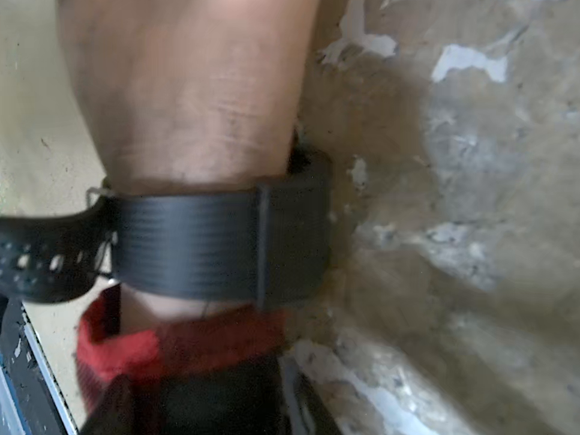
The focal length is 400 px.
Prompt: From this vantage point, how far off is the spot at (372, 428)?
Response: 134 mm.

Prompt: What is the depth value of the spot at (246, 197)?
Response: 89 mm.

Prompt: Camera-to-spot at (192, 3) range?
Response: 89 mm.

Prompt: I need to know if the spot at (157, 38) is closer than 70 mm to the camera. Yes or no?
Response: No.

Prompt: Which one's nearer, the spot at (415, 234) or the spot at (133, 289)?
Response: The spot at (133, 289).

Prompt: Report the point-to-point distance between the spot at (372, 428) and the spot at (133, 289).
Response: 82 mm.

